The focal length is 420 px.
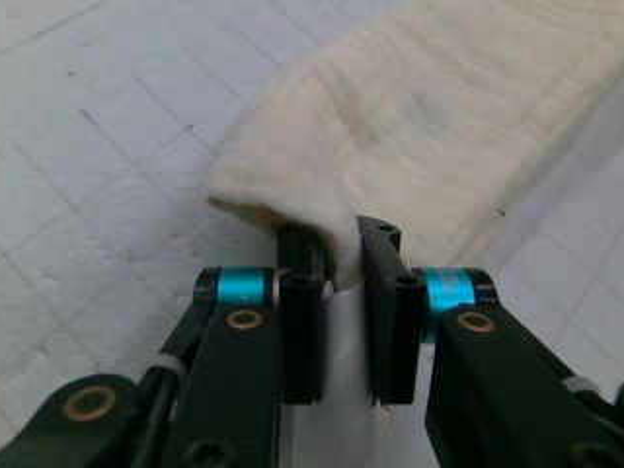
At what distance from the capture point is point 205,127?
0.127 meters

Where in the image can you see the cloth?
(435, 125)

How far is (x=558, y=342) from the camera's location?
0.123 metres

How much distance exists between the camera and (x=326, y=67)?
0.124m

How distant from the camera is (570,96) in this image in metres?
0.131

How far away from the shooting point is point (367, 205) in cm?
10.4

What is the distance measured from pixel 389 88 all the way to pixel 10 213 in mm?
112

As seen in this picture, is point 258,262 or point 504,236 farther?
point 504,236

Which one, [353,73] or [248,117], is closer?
[248,117]

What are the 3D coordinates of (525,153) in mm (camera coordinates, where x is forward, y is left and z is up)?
(125, -62, 24)

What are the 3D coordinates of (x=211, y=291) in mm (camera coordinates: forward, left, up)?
(79, 19, -11)

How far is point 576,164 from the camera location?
0.152 meters

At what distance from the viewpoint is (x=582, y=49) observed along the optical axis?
5.44 inches

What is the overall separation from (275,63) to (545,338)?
0.119 metres

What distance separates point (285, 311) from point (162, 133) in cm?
7.4

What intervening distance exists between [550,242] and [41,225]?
0.487ft

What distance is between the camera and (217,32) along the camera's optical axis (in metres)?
0.143
